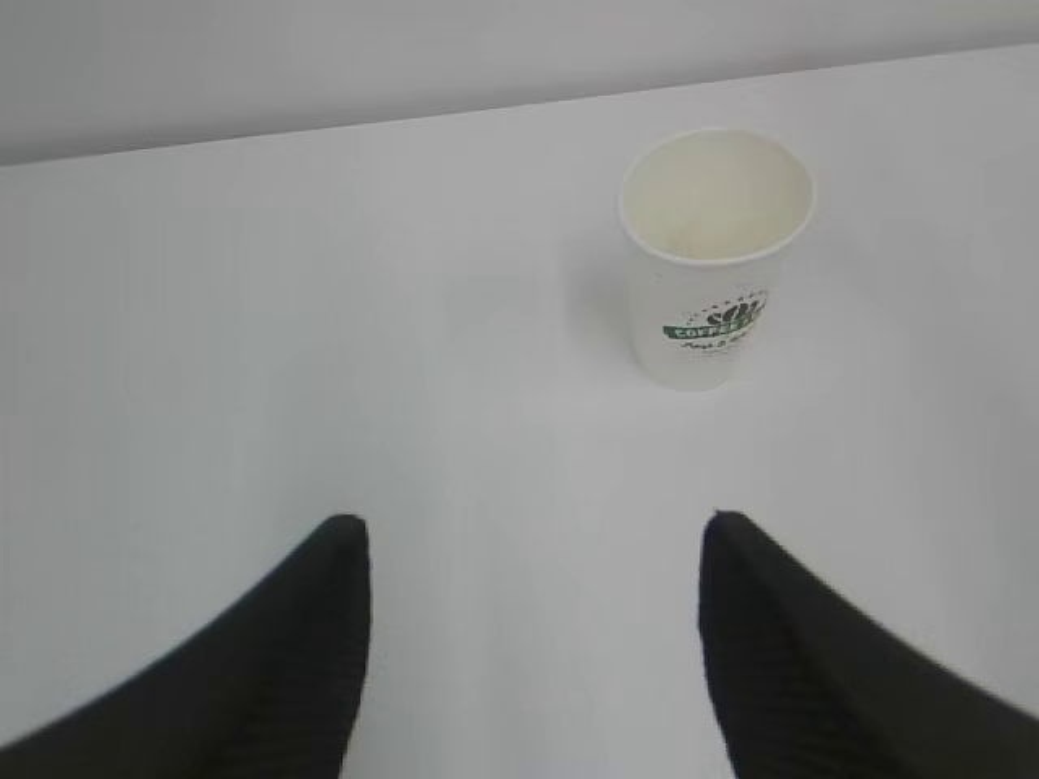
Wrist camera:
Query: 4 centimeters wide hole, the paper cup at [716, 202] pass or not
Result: nope
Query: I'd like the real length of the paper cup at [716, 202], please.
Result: about 12.3 centimeters
